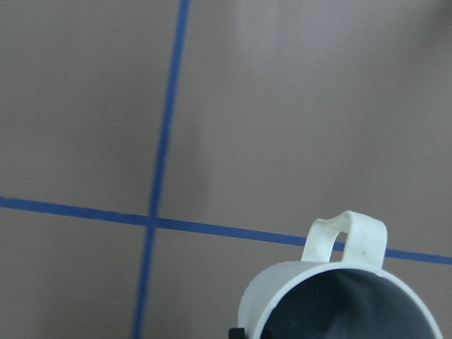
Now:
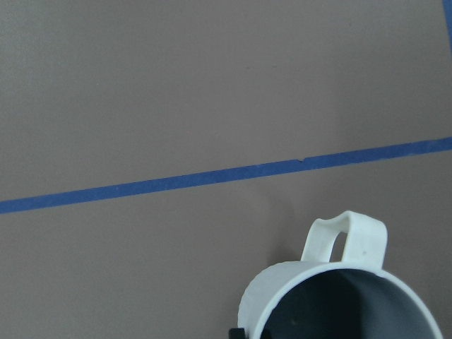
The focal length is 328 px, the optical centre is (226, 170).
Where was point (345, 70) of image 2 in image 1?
[68, 138]
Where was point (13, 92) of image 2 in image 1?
out of view
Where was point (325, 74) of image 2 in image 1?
[50, 136]
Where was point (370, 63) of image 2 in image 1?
[90, 140]
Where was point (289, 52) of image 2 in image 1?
[26, 108]
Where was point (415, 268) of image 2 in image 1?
[67, 308]
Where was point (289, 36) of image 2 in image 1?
[32, 96]
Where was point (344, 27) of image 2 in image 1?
[80, 105]
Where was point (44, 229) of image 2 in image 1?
out of view
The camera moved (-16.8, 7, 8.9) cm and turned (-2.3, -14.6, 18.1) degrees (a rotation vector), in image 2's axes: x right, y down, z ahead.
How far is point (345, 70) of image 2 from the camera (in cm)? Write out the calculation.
Match in image 1: (68, 138)
Lens distortion: small
Corrected for the turn = (68, 138) rotated by (2.3, 14.6, -18.1) degrees = (156, 162)
Parallax in x = 156 − 345 = -189 px
Pixels from centre = 156 − 226 = -70 px
Depth = (focal length × move right − pixels from centre × move ahead) / parallax = (328 × (-16.8) − (-70) × 8.9) / (-189) = (-5510.4 − (-623)) / (-189) = -4887.4 / (-189) = 25.9 cm
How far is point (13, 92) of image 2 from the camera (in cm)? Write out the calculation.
Match in image 1: out of view, so can't triangulate
Estimated depth ≈ 26.9 cm
